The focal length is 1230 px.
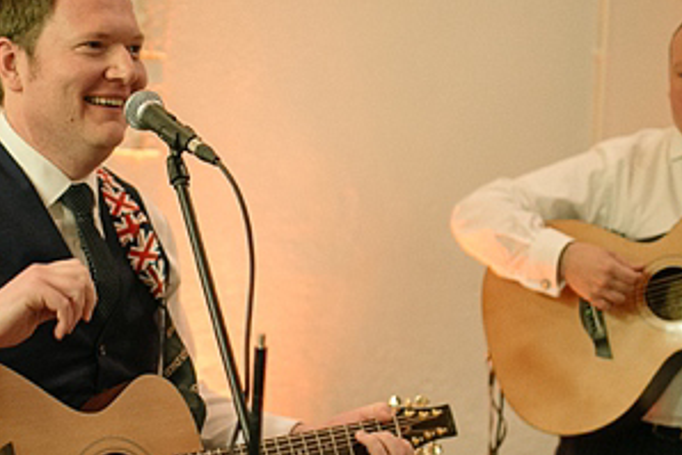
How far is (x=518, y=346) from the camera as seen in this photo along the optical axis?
339 centimetres

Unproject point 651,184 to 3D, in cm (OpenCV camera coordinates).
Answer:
(85, -12, 342)

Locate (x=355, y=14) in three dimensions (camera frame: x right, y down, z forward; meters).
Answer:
(0.05, -0.68, 3.95)

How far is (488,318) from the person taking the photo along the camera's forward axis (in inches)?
136

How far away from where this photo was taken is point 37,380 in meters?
2.29

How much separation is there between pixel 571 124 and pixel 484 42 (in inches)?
19.2

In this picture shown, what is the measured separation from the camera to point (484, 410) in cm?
428

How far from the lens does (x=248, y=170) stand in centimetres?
375

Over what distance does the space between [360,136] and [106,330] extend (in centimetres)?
171

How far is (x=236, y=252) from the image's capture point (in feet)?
12.2

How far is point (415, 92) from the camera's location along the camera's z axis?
4.09m

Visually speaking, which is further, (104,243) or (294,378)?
(294,378)

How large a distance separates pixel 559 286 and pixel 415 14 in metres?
1.20

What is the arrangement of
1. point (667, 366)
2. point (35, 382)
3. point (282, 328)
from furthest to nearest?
1. point (282, 328)
2. point (667, 366)
3. point (35, 382)

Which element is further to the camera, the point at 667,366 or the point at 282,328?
the point at 282,328

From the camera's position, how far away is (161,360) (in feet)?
8.48

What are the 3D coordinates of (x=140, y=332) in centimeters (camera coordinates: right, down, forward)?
(-41, 22, 252)

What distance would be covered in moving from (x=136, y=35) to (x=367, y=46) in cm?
155

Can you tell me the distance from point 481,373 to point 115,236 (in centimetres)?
202

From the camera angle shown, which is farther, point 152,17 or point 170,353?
point 152,17

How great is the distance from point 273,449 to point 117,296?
0.44m

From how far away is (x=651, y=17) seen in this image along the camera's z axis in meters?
4.66

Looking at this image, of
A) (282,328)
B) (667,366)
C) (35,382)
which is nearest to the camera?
(35,382)
